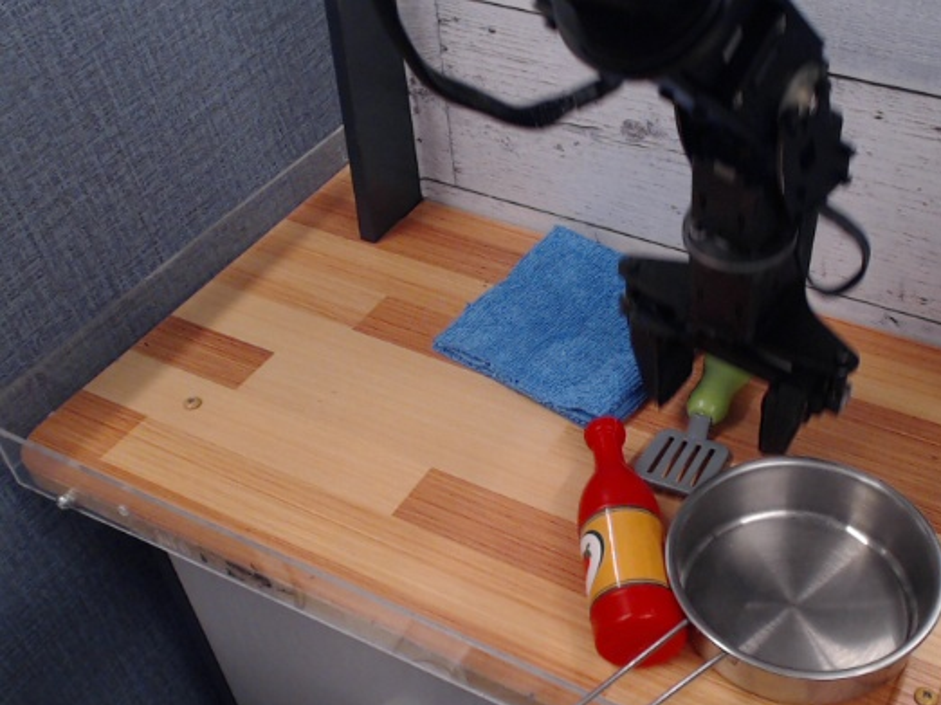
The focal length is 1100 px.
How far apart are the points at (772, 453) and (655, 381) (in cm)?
5.8
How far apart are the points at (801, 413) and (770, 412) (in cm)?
1.3
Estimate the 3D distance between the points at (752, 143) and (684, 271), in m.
0.083
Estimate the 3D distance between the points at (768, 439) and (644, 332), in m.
0.067
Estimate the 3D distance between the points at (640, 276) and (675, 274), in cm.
1.4
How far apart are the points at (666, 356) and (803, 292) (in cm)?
6.4
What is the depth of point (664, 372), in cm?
46.4
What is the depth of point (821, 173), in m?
0.358
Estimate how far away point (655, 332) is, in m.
0.441
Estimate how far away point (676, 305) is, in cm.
42.5
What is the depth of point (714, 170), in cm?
35.6
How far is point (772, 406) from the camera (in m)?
0.426
